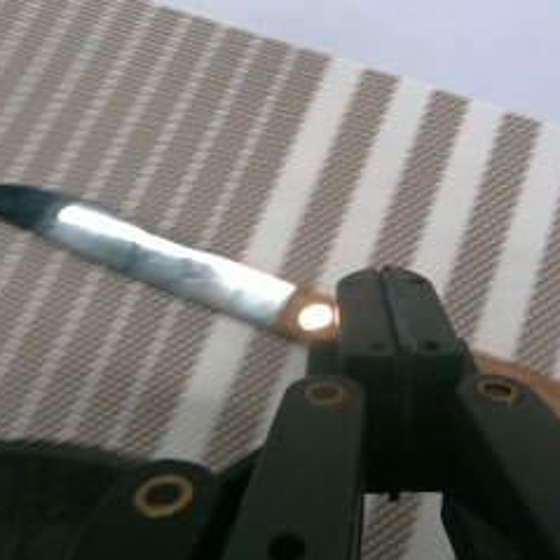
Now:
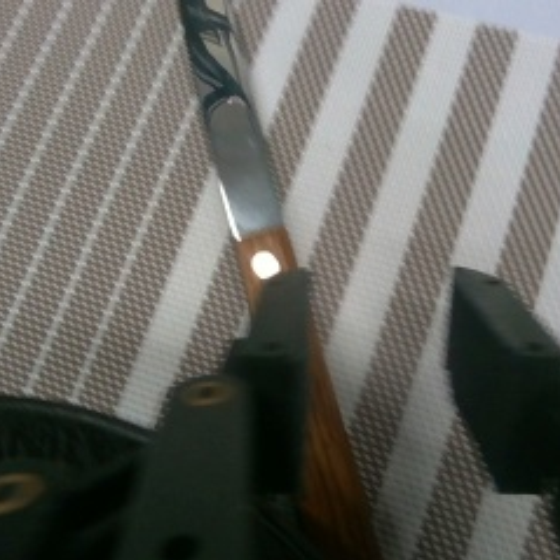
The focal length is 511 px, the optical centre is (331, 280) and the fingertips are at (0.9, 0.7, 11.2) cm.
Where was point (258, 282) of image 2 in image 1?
[307, 332]
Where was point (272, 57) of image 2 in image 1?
[317, 130]
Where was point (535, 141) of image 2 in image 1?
[555, 222]
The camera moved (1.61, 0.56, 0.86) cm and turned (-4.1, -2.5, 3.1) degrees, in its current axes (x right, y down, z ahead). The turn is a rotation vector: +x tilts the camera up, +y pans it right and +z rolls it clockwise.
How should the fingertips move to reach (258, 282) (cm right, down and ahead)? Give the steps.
Same point in image 1: (307, 332)
Lens distortion: small
With the camera's turn undone = (307, 332) rotated by (4.1, 2.5, -3.1) degrees = (331, 296)
Parallax in x = 331 − 258 = 73 px
Pixels from centre = 331 − 331 = 0 px
Depth = (focal length × move right − pixels from centre × move ahead) ÷ parallax = (511 × 1.61 − 0 × 0.86) ÷ 73 = (822.71 − 0) ÷ 73 = 822.71 ÷ 73 = 11.3 cm
Right of the camera = (x − centre x) × depth ÷ focal length = (258 − 331) × 11.3 ÷ 511 = -1.6 cm
Down from the camera = (y − centre y) × depth ÷ focal length = (282 − 280) × 11.3 ÷ 511 = 0.0 cm
From the fingertips = (right, down, depth) − fingertips = (-1.6, 0.0, 11.3) − (0.9, 0.7, 11.2) = (-2.5, -0.7, 0.1) cm
Between the fingers? maybe
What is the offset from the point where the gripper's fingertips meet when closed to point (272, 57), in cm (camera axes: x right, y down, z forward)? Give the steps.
Same point in image 1: (317, 130)
Lens distortion: small
With the camera's turn undone = (317, 130) rotated by (4.1, 2.5, -3.1) degrees = (330, 90)
Parallax in x = 330 − 272 = 58 px
Pixels from centre = 330 − 331 = -1 px
Depth = (focal length × move right − pixels from centre × move ahead) ÷ parallax = (511 × 1.61 − (-1) × 0.86) ÷ 58 = (822.71 − (-0.86)) ÷ 58 = 823.57 ÷ 58 = 14.2 cm
Right of the camera = (x − centre x) × depth ÷ focal length = (272 − 331) × 14.2 ÷ 511 = -1.6 cm
Down from the camera = (y − centre y) × depth ÷ focal length = (57 − 280) × 14.2 ÷ 511 = -6.2 cm
From the fingertips = (right, down, depth) − fingertips = (-1.6, -6.2, 14.2) − (0.9, 0.7, 11.2) = (-2.5, -6.9, 3.0) cm
Between the fingers? no
